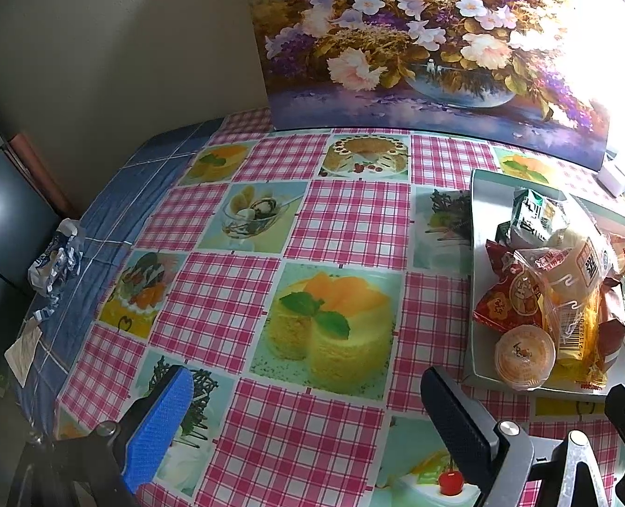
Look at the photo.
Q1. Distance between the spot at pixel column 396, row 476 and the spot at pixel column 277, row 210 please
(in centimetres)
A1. Looks like 29.8 centimetres.

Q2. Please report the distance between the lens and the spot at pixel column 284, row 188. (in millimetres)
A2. Estimated at 359 millimetres.

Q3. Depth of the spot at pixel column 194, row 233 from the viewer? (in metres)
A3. Around 0.348 metres.

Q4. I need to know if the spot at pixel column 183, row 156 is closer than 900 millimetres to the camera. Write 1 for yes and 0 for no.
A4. 1

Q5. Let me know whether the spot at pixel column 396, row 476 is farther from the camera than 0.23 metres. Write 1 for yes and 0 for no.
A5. 0

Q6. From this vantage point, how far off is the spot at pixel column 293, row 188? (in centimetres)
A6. 35.5 centimetres.

